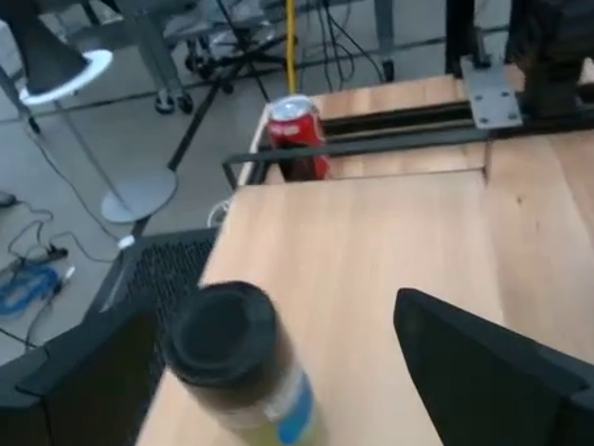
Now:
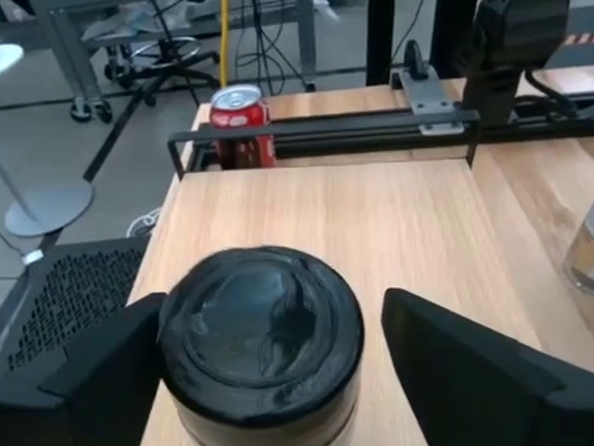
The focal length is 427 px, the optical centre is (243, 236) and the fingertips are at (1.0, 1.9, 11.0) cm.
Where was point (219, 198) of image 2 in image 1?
[266, 210]
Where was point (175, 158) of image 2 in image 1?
[229, 176]
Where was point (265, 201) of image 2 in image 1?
[304, 213]
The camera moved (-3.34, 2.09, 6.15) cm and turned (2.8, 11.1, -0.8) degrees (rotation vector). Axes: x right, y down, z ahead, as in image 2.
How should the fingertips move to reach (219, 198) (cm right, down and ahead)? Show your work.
Match in image 1: (266, 210)
Lens distortion: small
Corrected for the turn = (266, 210) rotated by (-2.8, -11.1, 0.8) degrees = (183, 231)
Shift in x = 183 - 219 = -36 px
Pixels from centre = 183 - 243 = -60 px
Depth = (focal length * move right - pixels from centre * move ahead) / shift = (427 * (-3.34) - (-60) * 6.15) / (-36) = (-1426.18 - (-369)) / (-36) = -1057.18 / (-36) = 29.4 cm
Right of the camera = (x - centre x) * depth / focal length = (219 - 243) * 29.4 / 427 = -1.7 cm
Down from the camera = (y - centre y) * depth / focal length = (198 - 236) * 29.4 / 427 = -2.6 cm
Offset = (right, down, depth) - fingertips = (-1.7, -2.6, 29.4) - (1.0, 1.9, 11.0) = (-2.7, -4.5, 18.4) cm
Would closing now pinch that exact spot? no
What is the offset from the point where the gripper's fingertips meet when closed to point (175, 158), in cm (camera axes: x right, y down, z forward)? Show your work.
Match in image 1: (229, 176)
Lens distortion: small
Corrected for the turn = (229, 176) rotated by (-2.8, -11.1, 0.8) degrees = (146, 195)
Shift in y = 195 - 158 = 37 px
Pixels from centre = 195 - 236 = -41 px
Depth = (focal length * move down - pixels from centre * move ahead) / shift = (427 * 2.09 - (-41) * 6.15) / 37 = (892.43 - (-252.15)) / 37 = 1144.58 / 37 = 30.9 cm
Right of the camera = (x - centre x) * depth / focal length = (175 - 243) * 30.9 / 427 = -4.9 cm
Down from the camera = (y - centre y) * depth / focal length = (158 - 236) * 30.9 / 427 = -5.6 cm
Offset = (right, down, depth) - fingertips = (-4.9, -5.6, 30.9) - (1.0, 1.9, 11.0) = (-5.9, -7.5, 19.9) cm
Would closing now pinch that exact spot? no
